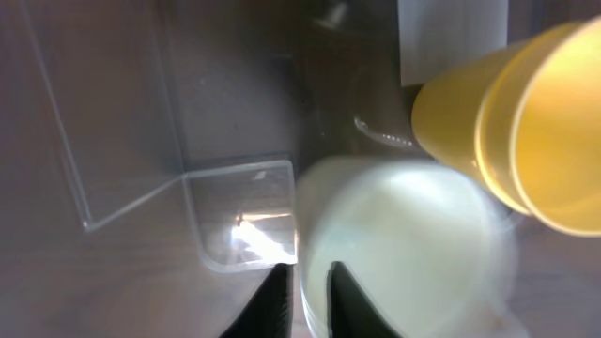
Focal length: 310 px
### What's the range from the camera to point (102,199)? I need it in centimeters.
around 20 cm

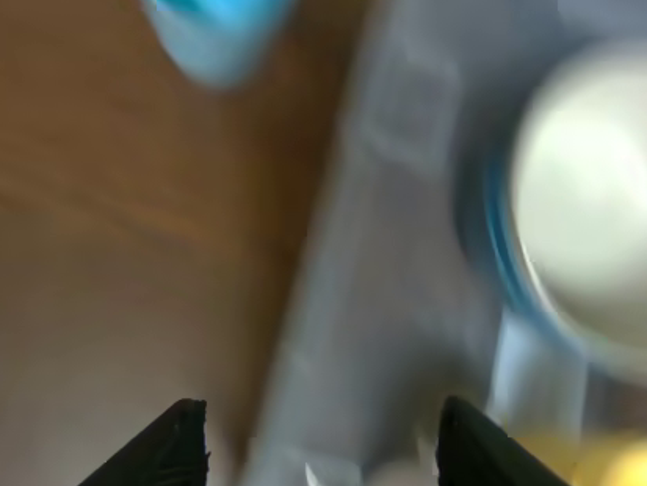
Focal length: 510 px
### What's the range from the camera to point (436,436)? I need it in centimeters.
around 33 cm

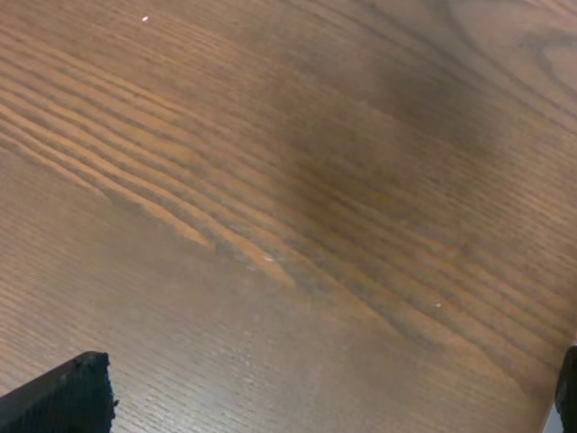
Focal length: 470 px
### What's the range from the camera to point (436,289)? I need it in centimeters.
around 31 cm

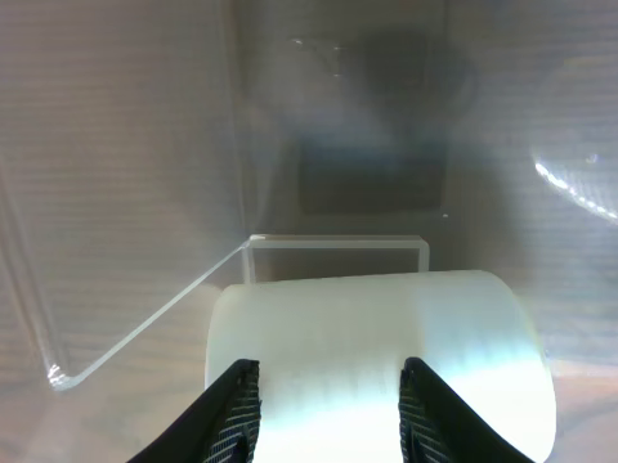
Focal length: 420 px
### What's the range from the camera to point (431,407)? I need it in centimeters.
around 7 cm

